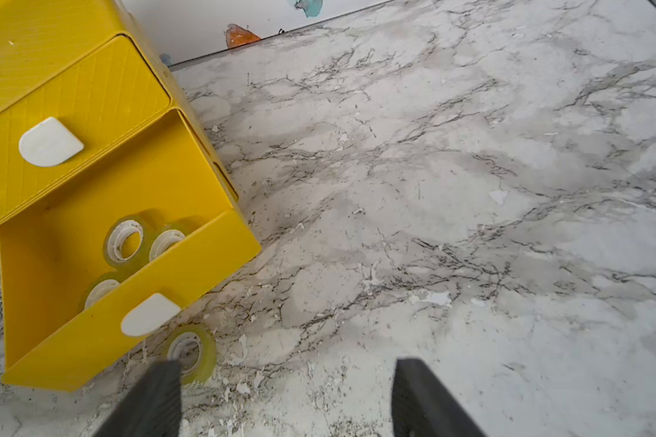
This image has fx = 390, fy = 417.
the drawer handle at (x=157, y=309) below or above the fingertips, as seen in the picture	above
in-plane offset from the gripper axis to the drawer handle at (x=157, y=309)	left by 0.09 metres; down by 0.14 metres
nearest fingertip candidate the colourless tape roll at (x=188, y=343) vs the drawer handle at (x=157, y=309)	the drawer handle
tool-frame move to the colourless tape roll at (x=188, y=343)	left by 0.08 metres; down by 0.22 metres; forward by 0.20 metres
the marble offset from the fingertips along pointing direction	0.23 metres
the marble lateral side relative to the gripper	right
